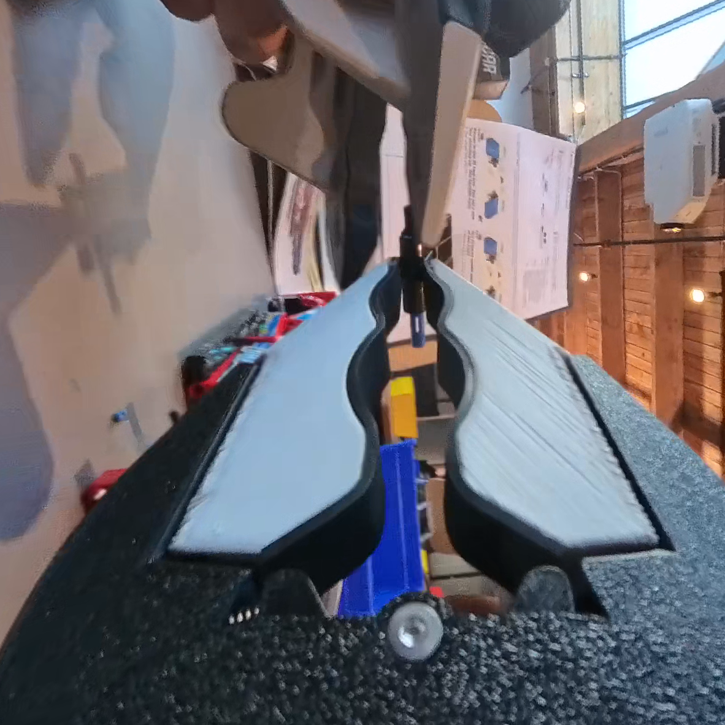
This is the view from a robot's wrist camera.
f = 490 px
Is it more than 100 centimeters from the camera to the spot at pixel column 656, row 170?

yes

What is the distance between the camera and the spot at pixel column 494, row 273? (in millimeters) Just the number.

687

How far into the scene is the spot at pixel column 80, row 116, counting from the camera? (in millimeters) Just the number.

155

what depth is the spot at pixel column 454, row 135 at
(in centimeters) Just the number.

13.1

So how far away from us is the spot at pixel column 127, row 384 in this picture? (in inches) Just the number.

7.0

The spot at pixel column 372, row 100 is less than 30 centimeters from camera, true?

yes

